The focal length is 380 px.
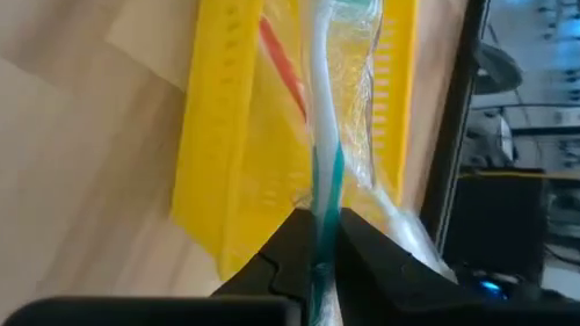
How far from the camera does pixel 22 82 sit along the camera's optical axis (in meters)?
0.126

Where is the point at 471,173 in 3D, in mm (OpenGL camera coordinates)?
(1328, -76, -2737)

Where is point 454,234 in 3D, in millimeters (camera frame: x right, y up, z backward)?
(1117, -488, -2552)

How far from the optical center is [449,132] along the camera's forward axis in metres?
0.364

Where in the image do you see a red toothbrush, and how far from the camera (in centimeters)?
[285,63], 17.9 centimeters

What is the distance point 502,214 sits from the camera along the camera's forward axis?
2428 mm

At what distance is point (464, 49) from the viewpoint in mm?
393

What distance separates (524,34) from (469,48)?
3.322 metres

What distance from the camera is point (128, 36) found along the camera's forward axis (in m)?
0.151

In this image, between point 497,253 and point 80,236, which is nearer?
point 80,236

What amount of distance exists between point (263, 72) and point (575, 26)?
11.378 feet

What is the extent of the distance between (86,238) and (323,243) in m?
0.100

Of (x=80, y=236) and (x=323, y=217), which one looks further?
(x=80, y=236)

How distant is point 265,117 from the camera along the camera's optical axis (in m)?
0.176

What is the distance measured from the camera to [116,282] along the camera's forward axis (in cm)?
15.2

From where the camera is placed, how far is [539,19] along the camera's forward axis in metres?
2.969

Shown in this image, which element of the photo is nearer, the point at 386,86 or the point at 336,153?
the point at 336,153

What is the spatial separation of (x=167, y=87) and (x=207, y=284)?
0.095 meters
